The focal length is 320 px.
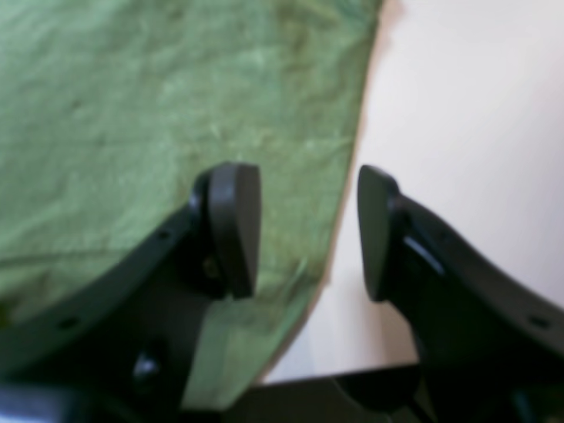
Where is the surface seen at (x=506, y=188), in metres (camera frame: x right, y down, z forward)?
(0.132, -0.014, 0.179)

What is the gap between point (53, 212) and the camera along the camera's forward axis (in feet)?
0.542

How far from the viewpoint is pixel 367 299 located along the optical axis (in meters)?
0.168

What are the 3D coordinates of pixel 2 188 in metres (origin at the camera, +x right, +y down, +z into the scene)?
(-0.134, -0.011, 0.166)

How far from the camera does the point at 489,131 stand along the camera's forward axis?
0.597 feet

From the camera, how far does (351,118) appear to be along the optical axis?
17.9cm

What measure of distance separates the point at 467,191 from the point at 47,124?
0.743 ft

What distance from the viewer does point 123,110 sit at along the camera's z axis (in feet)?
0.569

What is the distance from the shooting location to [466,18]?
0.190m

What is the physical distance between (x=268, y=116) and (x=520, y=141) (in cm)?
15.1

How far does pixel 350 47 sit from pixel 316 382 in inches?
7.20

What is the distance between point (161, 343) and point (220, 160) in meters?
0.112

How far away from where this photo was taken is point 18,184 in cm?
16.6

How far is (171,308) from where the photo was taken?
77 mm

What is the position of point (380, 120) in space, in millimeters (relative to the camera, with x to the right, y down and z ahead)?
(57, -52, 180)

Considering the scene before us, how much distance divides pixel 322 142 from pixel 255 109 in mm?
40

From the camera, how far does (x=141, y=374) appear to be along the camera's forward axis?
6.7cm

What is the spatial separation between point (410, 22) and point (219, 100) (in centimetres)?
12.4
